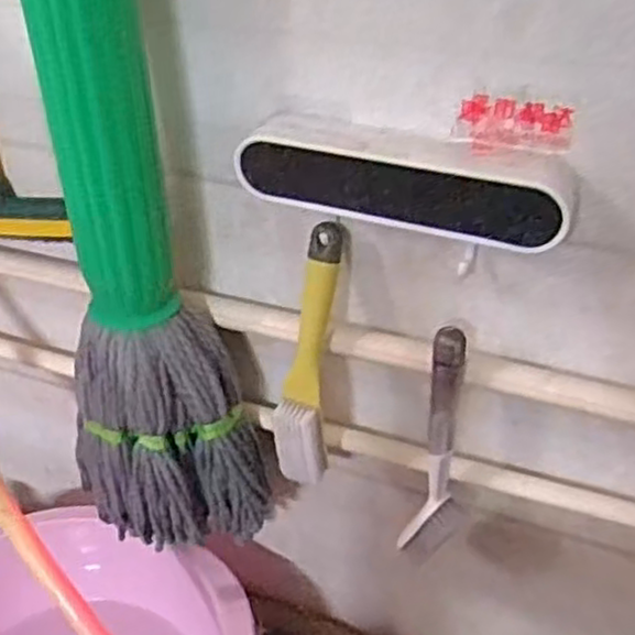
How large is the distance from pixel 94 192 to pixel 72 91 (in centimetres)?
7.4

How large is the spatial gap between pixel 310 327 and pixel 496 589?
0.38 metres

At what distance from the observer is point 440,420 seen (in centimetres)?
62.5

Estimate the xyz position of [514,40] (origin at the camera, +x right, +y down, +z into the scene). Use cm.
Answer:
(11.9, -16.8, 48.8)

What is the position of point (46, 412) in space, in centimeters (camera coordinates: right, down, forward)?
(-32.5, 11.3, 94.4)

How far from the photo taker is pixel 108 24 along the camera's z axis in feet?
1.63

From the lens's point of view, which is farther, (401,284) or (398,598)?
(398,598)

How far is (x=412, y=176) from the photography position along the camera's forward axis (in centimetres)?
53.2

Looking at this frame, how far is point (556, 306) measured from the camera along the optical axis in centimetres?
58.6

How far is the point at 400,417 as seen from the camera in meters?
0.72

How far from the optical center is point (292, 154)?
55.0 cm

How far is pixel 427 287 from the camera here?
618 mm

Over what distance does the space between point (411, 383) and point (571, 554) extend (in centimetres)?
22.4

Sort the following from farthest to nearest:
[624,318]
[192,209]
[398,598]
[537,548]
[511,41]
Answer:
[398,598] → [537,548] → [192,209] → [624,318] → [511,41]

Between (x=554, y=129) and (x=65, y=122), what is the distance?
31.8 centimetres

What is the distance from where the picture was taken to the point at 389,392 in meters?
0.70

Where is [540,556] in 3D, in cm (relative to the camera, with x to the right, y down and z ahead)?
(20.5, 22.0, 75.0)

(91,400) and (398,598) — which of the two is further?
(398,598)

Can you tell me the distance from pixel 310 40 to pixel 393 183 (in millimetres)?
110

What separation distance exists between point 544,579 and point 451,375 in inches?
11.62

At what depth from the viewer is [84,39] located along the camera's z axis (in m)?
0.49

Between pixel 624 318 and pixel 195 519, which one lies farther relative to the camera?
pixel 195 519

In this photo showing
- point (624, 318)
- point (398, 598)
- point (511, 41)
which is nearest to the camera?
point (511, 41)
